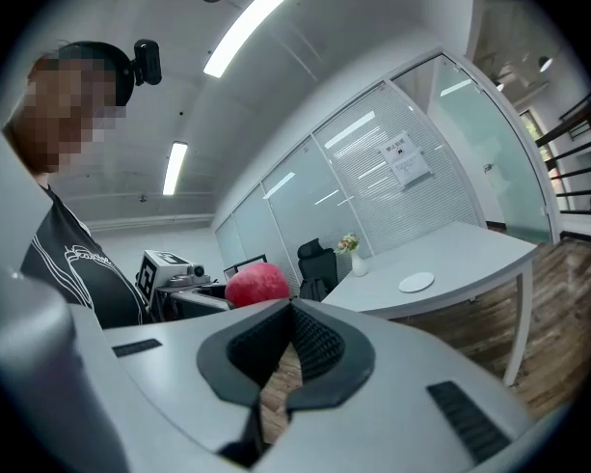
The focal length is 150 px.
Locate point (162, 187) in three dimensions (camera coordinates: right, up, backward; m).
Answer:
(-2.775, 0.982, -2.310)

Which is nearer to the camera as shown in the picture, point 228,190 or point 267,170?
point 267,170

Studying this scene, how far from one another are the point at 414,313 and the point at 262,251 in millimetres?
2307

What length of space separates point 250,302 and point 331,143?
72.65 inches

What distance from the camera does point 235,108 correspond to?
1.913 meters

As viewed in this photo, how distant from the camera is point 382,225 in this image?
52.60 inches

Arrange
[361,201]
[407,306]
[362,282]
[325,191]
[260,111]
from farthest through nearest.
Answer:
[260,111], [325,191], [361,201], [362,282], [407,306]

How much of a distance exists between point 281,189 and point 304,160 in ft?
1.759

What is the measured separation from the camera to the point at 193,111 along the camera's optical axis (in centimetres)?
161.7

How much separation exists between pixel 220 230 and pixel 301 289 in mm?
2736

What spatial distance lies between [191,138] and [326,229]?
2.921 meters

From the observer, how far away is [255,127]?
2210 mm

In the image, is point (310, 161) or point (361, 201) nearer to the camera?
point (361, 201)

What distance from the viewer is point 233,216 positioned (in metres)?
2.911

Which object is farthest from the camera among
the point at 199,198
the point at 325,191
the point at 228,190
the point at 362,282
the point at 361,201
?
the point at 199,198

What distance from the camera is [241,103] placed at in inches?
73.58

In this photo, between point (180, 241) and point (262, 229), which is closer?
point (262, 229)

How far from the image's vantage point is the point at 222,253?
138.04 inches

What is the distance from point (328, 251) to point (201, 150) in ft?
10.140

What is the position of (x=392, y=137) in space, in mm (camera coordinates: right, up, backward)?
(967, 968, -1102)

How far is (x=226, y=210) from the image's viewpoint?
10.130 ft

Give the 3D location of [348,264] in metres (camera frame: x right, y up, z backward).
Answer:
(0.609, -0.331, -1.612)

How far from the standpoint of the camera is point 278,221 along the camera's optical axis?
2.173m
